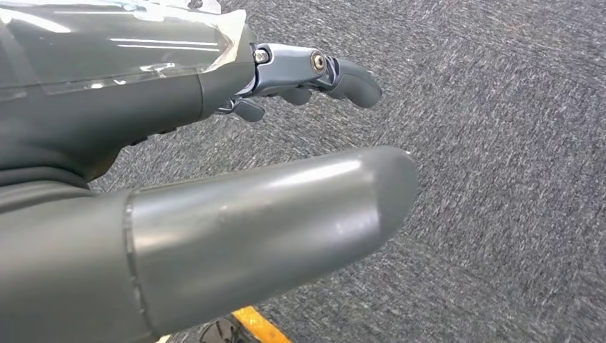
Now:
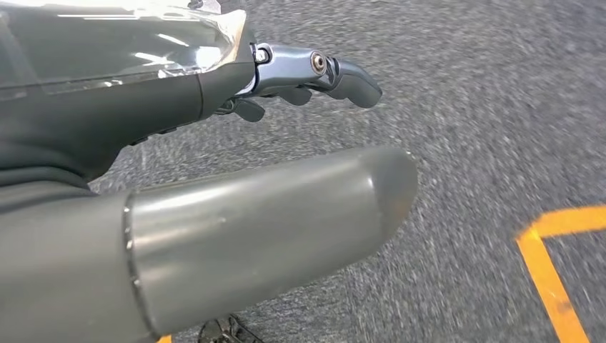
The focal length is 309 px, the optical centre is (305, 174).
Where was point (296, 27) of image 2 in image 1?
[292, 33]
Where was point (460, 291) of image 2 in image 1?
[439, 310]
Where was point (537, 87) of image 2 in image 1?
[529, 109]
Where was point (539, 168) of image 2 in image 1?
[525, 192]
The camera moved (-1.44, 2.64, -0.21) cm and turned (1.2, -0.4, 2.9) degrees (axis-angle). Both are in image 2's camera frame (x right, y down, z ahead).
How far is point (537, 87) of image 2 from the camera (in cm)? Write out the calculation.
In image 1: (529, 109)
Lens distortion: small
Without the rotation = (529, 109) rotated by (-1.2, 0.4, -2.9) degrees = (528, 104)
Parallax in y = 104 - 87 = 17 px
Pixels from centre = 104 - 174 = -70 px
Depth = (focal length * move down - pixels from centre * move ahead) / parallax = (309 * 2.64 - (-70) * (-0.21)) / 17 = (815.76 - 14.7) / 17 = 801.06 / 17 = 47.1 cm
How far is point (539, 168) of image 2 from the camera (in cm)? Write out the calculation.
In image 1: (525, 192)
Lens distortion: small
Without the rotation = (525, 192) rotated by (-1.2, 0.4, -2.9) degrees = (529, 187)
Parallax in y = 187 - 168 = 19 px
Pixels from centre = 187 - 174 = 13 px
Depth = (focal length * move down - pixels from centre * move ahead) / parallax = (309 * 2.64 - 13 * (-0.21)) / 19 = (815.76 - (-2.73)) / 19 = 818.49 / 19 = 43.1 cm
